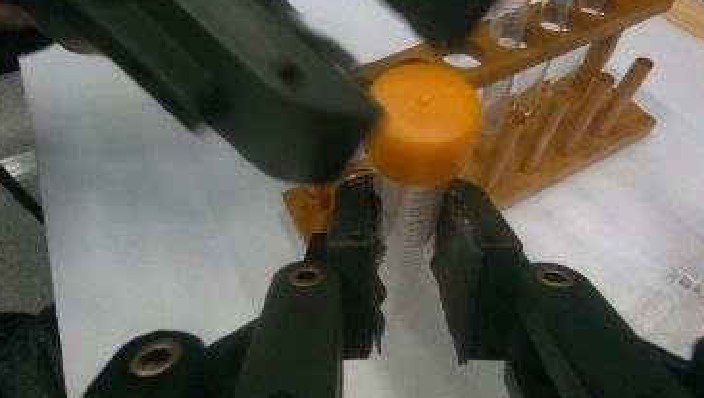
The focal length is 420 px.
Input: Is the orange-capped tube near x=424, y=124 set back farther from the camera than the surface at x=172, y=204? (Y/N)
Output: N
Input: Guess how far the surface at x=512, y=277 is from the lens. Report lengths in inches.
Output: 2.9 in
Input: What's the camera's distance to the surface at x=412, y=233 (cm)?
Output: 8.8 cm
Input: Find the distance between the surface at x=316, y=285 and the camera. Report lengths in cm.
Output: 6.6 cm
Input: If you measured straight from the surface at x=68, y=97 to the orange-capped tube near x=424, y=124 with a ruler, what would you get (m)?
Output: 0.360 m
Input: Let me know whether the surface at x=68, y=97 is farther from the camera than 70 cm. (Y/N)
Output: N
